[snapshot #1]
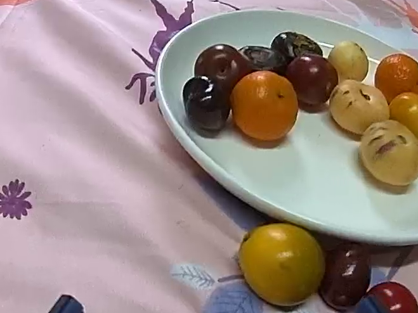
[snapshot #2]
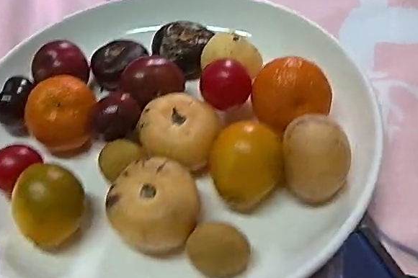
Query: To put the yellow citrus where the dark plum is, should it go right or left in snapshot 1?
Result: right
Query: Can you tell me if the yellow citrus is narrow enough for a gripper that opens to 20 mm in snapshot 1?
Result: no
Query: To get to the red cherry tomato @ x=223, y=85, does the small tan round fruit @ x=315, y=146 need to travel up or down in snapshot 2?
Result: up
